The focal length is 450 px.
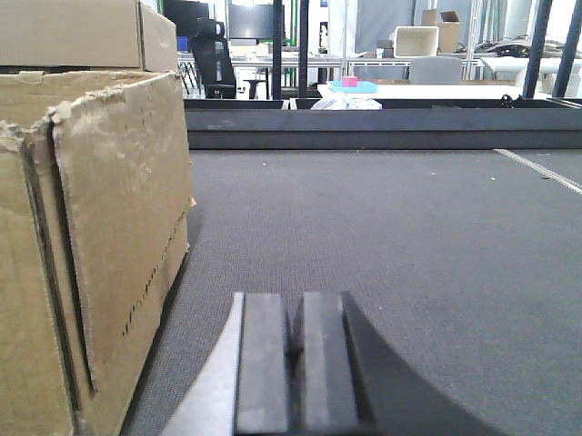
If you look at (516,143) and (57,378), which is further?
(516,143)

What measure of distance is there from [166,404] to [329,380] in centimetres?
25.5

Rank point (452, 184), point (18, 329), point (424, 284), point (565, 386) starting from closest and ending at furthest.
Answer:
point (18, 329)
point (565, 386)
point (424, 284)
point (452, 184)

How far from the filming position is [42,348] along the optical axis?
0.674 feet

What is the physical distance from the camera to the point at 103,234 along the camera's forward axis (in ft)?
0.777

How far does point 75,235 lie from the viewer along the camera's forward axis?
203 millimetres

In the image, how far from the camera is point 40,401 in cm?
21.4

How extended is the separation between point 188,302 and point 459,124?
73.2 cm

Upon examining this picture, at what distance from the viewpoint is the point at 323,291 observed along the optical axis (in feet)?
1.416

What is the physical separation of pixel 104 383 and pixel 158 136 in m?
0.191

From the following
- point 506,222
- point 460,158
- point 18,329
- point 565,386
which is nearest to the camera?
point 18,329

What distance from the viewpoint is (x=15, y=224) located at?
0.605 ft

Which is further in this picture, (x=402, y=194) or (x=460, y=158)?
(x=460, y=158)

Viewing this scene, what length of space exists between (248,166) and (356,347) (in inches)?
29.81

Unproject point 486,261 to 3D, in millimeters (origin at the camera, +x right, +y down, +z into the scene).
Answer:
(209, 61, 488)

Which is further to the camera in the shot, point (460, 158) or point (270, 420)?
point (460, 158)

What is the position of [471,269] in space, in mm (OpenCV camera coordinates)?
(187, 67, 471)

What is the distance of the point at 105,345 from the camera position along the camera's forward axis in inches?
9.58

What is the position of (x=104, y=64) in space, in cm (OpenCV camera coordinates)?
(-37.2, -28.0, 90.5)

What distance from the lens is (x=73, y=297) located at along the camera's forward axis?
0.703ft

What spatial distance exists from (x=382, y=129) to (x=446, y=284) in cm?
55.0

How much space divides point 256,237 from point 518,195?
410 mm

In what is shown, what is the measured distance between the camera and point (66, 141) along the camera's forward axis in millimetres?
189
